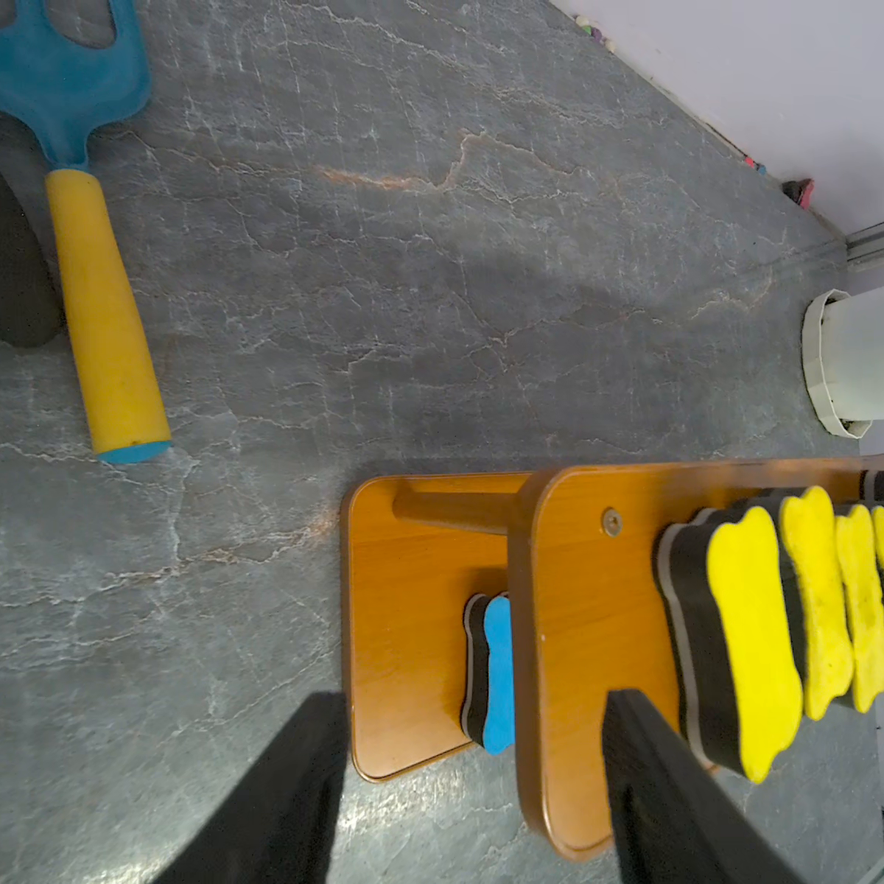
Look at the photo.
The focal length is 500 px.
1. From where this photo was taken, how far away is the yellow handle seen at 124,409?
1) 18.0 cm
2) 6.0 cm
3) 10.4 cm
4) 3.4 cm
1)
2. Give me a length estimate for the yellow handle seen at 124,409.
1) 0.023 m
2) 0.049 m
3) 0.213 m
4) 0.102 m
4)
